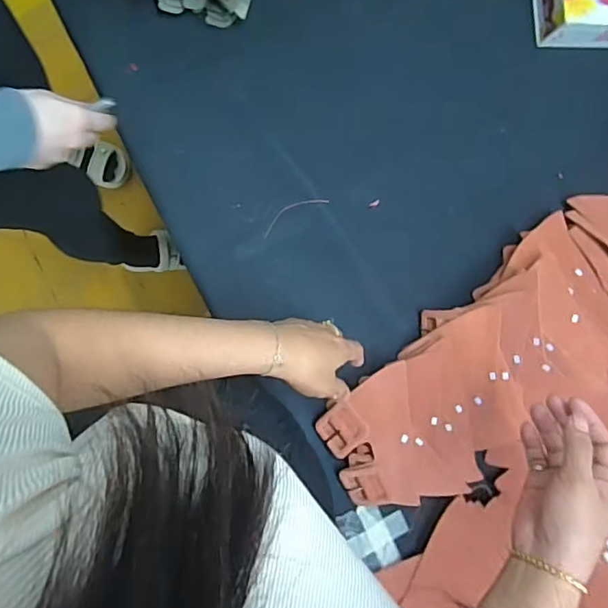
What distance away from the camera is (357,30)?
2.111 feet

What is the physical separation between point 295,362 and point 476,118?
1.344 ft

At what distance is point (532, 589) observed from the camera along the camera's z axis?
0.454 meters

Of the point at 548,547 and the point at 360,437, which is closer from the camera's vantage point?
the point at 548,547

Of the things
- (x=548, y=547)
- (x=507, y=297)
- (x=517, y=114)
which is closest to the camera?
(x=548, y=547)

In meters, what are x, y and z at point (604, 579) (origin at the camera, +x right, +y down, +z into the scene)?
(0.300, 0.263, 0.634)

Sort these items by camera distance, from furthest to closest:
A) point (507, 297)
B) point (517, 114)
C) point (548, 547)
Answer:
point (517, 114), point (507, 297), point (548, 547)

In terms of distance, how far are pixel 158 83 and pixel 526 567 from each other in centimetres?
59.6

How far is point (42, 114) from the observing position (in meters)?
0.451

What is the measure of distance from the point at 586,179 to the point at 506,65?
0.174 m

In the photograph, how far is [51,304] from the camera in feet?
4.403

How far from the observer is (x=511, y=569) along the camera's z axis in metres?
0.472

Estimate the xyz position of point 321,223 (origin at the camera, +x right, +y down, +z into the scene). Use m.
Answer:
(0.021, -0.104, 0.652)

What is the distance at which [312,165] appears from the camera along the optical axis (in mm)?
649

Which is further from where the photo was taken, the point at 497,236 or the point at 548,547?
the point at 497,236

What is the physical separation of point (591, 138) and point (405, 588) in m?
0.565

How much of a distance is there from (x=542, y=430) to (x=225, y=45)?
53.8 centimetres

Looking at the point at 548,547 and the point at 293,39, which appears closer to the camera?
the point at 548,547

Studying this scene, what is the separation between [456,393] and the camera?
0.629 meters

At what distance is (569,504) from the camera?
45.6 cm

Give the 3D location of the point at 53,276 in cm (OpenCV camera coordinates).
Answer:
(-62.4, -8.3, 133.8)

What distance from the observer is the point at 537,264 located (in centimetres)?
61.4

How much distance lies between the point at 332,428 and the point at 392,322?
137 millimetres
